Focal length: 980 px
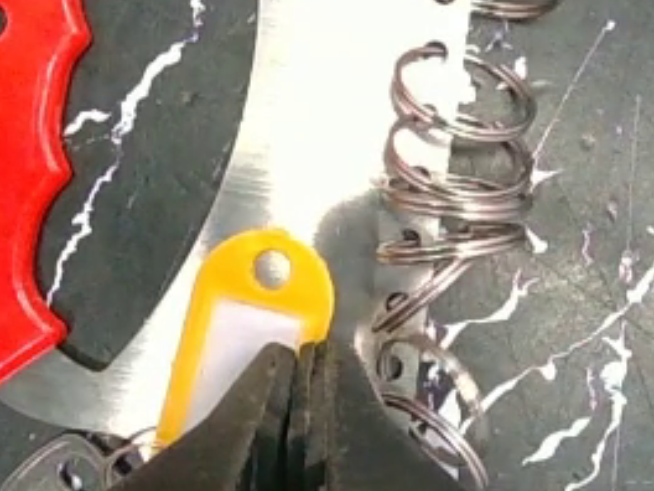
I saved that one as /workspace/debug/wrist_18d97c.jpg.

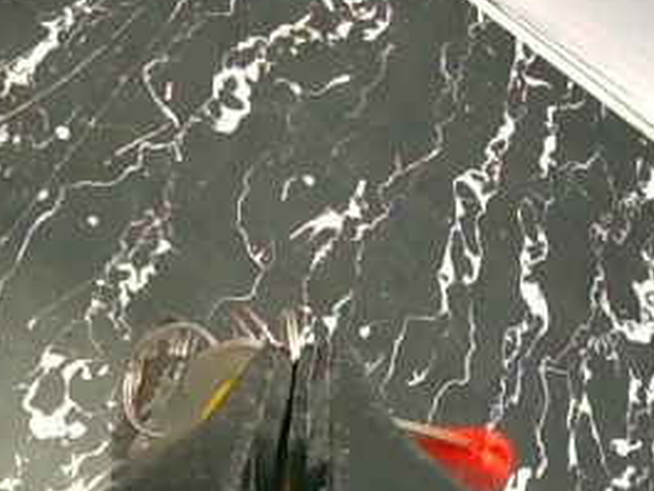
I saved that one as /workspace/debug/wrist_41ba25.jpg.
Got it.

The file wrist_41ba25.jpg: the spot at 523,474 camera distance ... 542 millimetres
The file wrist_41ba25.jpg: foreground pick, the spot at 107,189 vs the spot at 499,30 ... the spot at 107,189
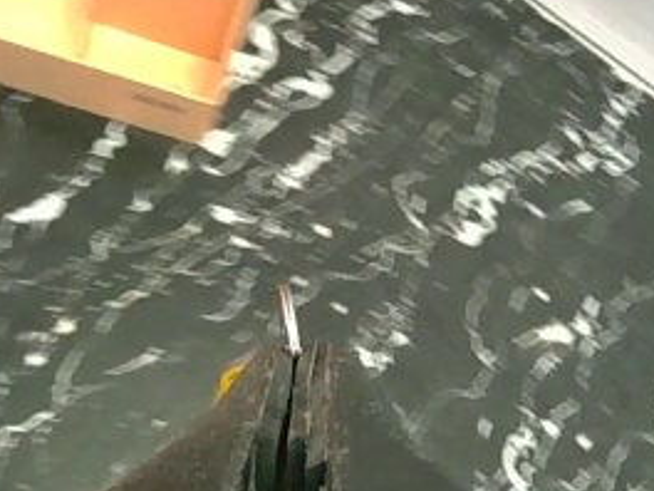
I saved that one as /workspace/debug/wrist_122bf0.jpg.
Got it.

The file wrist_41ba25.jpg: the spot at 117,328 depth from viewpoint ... 471 millimetres
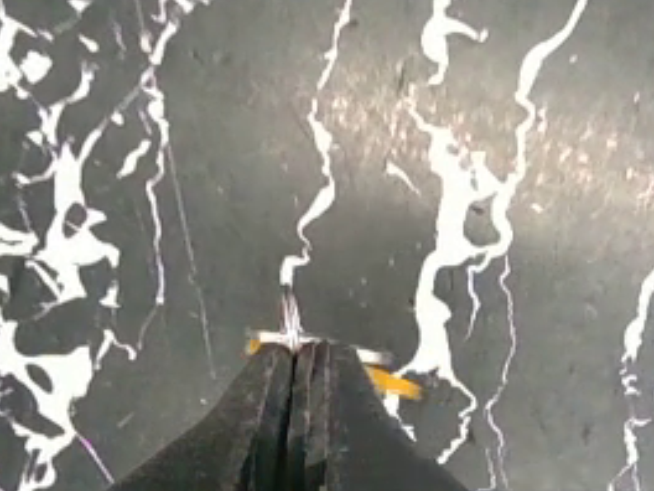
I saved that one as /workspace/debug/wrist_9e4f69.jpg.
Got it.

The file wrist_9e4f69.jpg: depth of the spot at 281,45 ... 252 millimetres
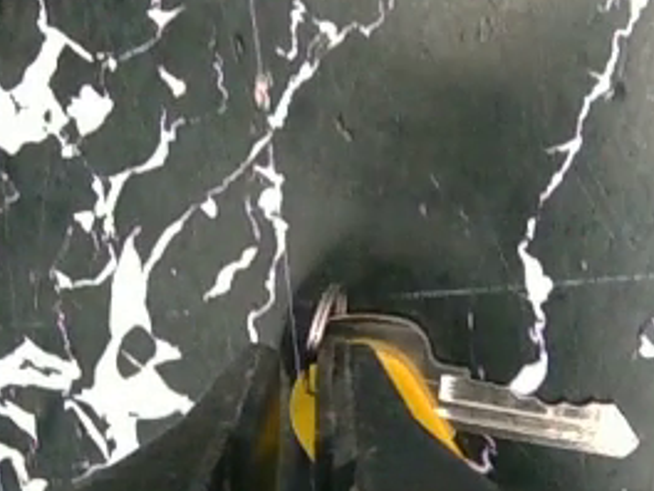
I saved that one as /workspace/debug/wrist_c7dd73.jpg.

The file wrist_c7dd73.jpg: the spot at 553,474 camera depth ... 154 millimetres
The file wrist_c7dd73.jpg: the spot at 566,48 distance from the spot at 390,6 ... 27 millimetres
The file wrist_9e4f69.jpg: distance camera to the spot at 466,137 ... 249 millimetres
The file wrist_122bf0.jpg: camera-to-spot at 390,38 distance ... 643 millimetres
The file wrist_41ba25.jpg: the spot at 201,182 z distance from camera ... 519 millimetres
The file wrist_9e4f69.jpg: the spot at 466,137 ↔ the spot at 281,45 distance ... 53 millimetres
